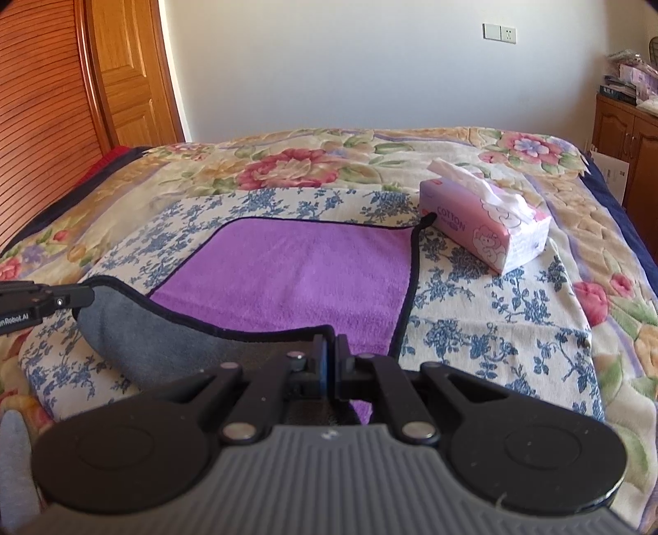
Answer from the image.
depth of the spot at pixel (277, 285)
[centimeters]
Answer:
31.2cm
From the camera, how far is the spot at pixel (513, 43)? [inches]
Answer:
37.7in
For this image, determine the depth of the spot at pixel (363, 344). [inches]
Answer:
9.5in
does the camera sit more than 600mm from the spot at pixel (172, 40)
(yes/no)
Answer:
yes
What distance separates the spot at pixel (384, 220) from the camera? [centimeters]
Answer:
41.2cm
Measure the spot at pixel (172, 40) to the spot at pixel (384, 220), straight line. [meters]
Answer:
2.008m
